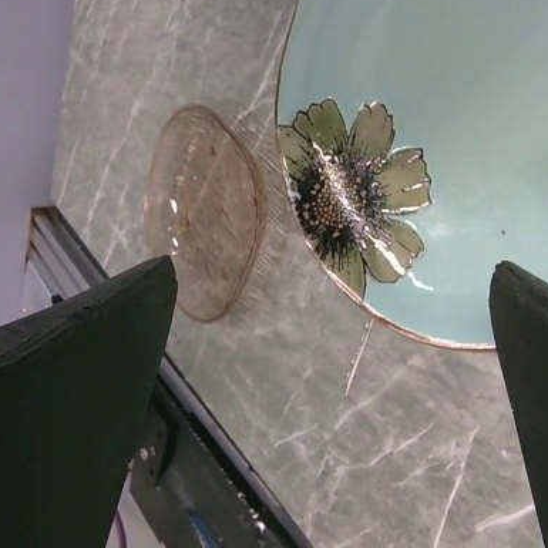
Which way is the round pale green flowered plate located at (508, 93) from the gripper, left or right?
Right, judging by the image.
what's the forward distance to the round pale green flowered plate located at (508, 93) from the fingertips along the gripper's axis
That'd be 9 centimeters.
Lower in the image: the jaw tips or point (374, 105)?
In the image, the jaw tips appear lower than point (374, 105).
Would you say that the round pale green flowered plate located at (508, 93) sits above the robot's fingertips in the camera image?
Yes.
